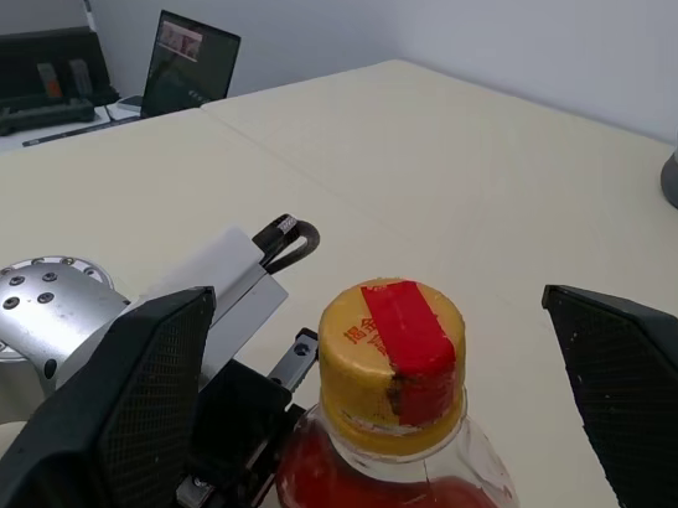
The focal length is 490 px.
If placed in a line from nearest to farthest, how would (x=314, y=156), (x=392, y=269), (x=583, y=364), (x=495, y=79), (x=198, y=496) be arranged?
(x=583, y=364)
(x=198, y=496)
(x=392, y=269)
(x=314, y=156)
(x=495, y=79)

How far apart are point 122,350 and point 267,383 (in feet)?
0.368

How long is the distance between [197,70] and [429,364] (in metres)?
0.942

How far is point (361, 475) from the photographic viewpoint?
0.113 meters

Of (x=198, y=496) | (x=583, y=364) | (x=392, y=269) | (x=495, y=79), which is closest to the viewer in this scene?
(x=583, y=364)

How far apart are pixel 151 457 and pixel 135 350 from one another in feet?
0.051

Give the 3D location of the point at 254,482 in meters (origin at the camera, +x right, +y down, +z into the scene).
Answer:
(-0.028, 0.077, 0.163)

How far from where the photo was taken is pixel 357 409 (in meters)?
0.095

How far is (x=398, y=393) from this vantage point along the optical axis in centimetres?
9.0

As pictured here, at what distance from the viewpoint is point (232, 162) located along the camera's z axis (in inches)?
21.23

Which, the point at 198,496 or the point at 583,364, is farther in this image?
the point at 198,496

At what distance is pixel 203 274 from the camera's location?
144 millimetres

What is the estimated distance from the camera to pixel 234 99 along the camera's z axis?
2.347 feet

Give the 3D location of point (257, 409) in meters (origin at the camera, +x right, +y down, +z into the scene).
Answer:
(-0.029, 0.054, 0.169)

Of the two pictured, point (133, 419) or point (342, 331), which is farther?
point (342, 331)

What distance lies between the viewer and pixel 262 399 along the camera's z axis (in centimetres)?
17.1

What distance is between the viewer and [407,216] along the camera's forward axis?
44.9cm

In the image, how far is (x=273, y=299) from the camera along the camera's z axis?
154mm

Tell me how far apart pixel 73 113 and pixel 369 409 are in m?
1.193

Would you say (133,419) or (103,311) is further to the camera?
(103,311)

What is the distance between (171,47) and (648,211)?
89.5 centimetres

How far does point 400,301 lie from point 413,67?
80.3 centimetres

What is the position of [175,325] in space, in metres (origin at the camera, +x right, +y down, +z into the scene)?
(-0.027, 0.012, 0.080)
